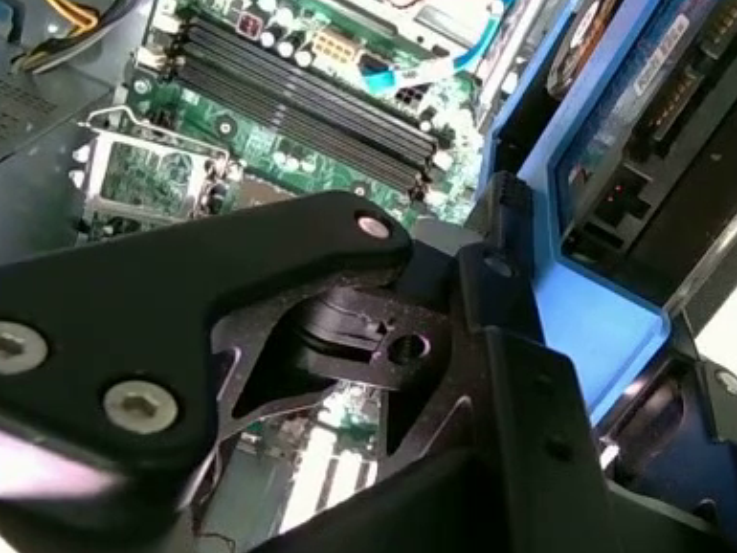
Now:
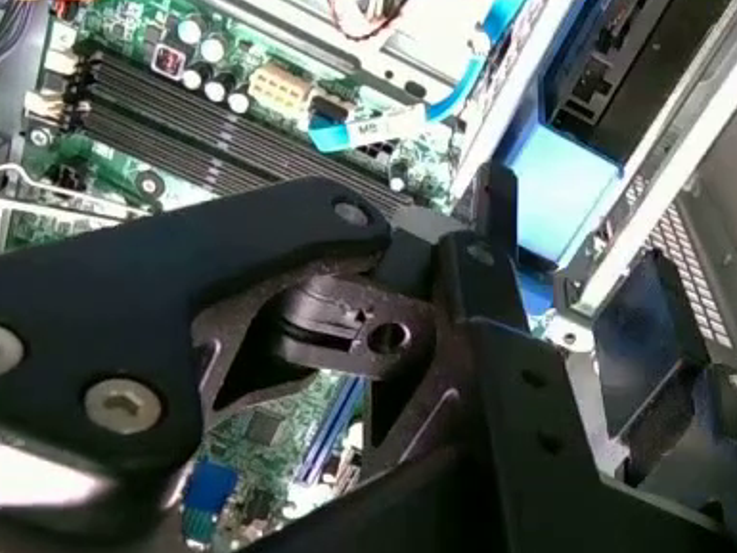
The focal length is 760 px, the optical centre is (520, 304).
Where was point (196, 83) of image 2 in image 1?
[270, 42]
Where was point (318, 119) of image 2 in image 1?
[367, 70]
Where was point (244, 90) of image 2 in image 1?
[308, 49]
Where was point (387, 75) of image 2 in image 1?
[419, 40]
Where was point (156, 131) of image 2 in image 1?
[235, 81]
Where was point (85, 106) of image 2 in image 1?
[180, 60]
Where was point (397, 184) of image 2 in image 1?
[425, 126]
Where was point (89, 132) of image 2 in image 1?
[182, 82]
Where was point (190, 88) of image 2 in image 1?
[265, 47]
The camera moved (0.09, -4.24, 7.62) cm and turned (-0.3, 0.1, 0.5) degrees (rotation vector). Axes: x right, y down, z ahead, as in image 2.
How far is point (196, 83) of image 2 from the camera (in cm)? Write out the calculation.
Same point in image 1: (270, 42)
Lens distortion: small
Without the rotation = (270, 42) rotated by (0.3, -0.1, -0.5) degrees = (266, 40)
Disparity in x = 266 - 196 = 70 px
Pixels from centre = 266 - 520 = -254 px
Depth = (focal length * move right - pixels from centre * move ahead) / disparity = (760 * 0.09 - (-254) * 7.62) / 70 = (68.4 - (-1935.48)) / 70 = 2003.88 / 70 = 28.6 cm
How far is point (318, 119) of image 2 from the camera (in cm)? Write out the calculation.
Same point in image 1: (367, 70)
Lens distortion: small
Without the rotation = (367, 70) rotated by (0.3, -0.1, -0.5) degrees = (363, 67)
Disparity in y = 67 - 119 = -52 px
Pixels from centre = 67 - 304 = -237 px
Depth = (focal length * move down - pixels from centre * move ahead) / disparity = (760 * (-4.24) - (-237) * 7.62) / (-52) = (-3222.4 - (-1805.94)) / (-52) = -1416.46 / (-52) = 27.2 cm
